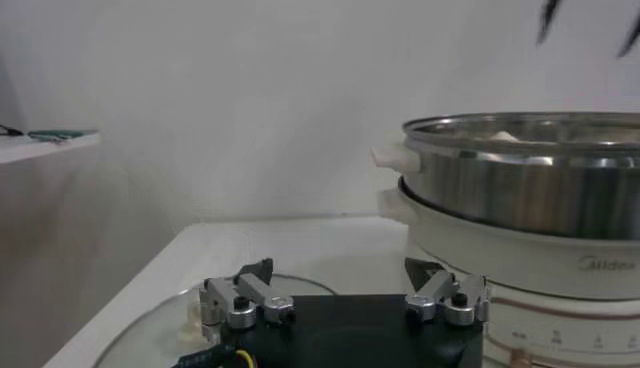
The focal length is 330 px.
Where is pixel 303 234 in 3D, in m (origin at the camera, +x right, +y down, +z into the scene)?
(-0.038, 0.090, 0.628)

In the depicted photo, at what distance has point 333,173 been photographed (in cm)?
67.8

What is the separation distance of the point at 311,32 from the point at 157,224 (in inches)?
20.20

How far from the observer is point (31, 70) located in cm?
62.3

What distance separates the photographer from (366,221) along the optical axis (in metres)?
0.673

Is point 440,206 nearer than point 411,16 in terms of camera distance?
Yes

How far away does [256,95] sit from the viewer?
0.633m

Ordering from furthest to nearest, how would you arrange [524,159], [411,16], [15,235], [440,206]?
1. [15,235]
2. [411,16]
3. [440,206]
4. [524,159]

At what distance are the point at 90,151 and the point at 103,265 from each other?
0.265m

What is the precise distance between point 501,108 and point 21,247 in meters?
1.071

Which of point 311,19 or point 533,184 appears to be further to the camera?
point 311,19

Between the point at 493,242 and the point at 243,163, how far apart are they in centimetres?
51.1

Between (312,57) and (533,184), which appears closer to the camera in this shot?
(533,184)

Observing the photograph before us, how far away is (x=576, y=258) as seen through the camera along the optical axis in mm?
250

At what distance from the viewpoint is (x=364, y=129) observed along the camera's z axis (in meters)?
0.649

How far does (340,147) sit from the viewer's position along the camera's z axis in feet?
2.170

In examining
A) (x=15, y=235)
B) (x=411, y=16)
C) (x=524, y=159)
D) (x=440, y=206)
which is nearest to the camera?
(x=524, y=159)

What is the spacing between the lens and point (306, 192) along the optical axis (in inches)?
27.20

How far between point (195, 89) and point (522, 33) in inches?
24.32

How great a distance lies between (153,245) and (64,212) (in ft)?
0.657

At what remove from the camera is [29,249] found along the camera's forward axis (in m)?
0.735

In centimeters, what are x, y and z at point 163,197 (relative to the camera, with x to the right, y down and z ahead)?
(-34.0, 2.2, 69.7)

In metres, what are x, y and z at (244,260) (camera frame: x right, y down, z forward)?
(-0.129, 0.120, 0.539)
